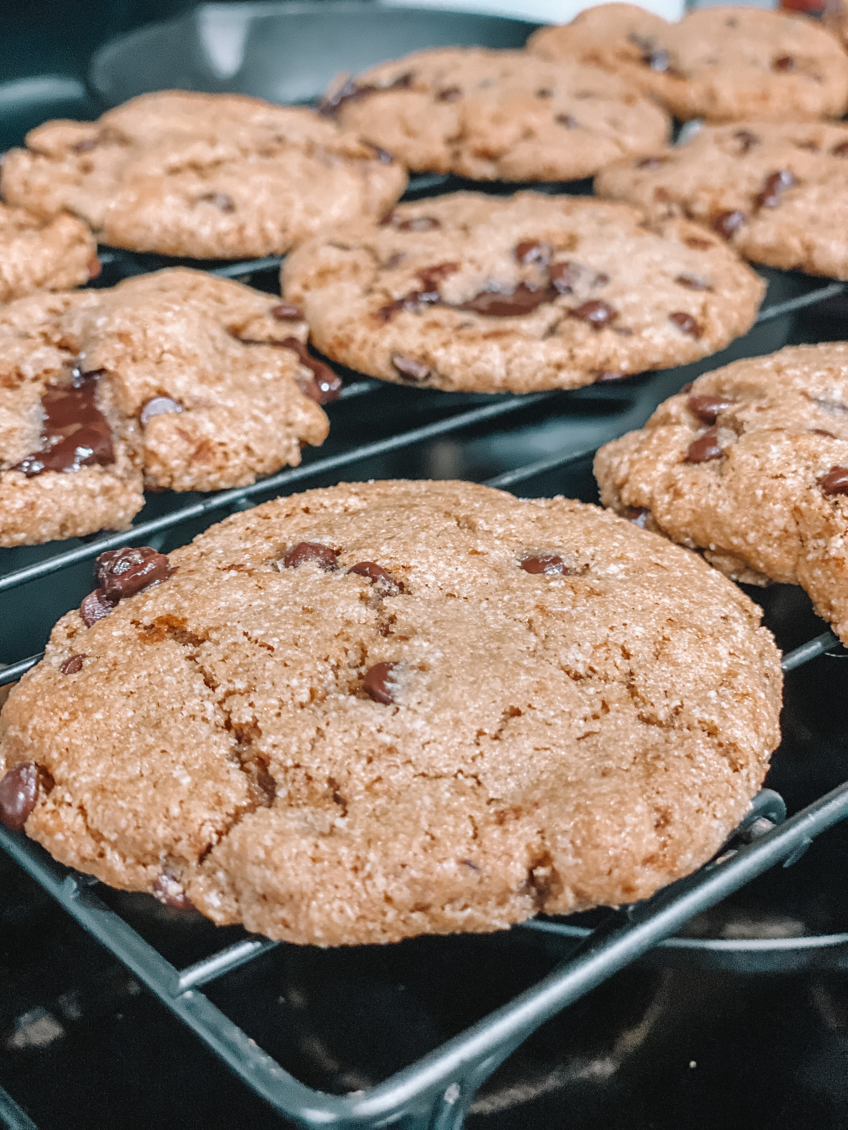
What's the end-to-end length of the round cookie @ (519, 294)? Round it. Spell it out.
eight centimetres

